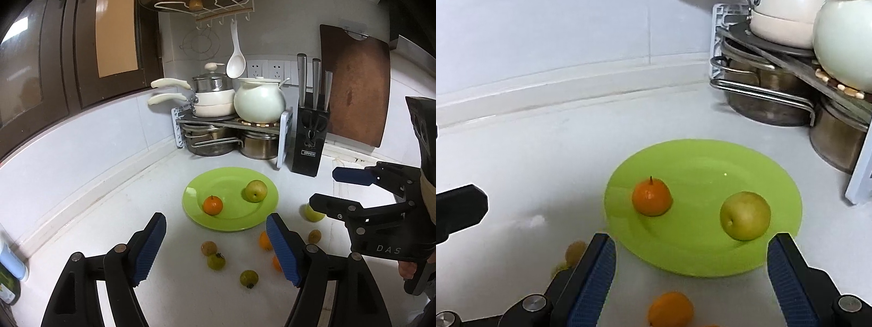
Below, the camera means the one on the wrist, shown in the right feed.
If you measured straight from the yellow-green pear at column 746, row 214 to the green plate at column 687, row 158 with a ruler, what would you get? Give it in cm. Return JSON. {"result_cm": 14.8}
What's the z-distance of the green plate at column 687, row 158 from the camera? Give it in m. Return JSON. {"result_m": 0.431}
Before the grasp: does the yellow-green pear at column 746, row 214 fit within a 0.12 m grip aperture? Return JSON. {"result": true}
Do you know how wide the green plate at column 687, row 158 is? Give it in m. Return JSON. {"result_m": 0.217}
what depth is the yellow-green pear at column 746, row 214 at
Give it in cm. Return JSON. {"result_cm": 30.4}
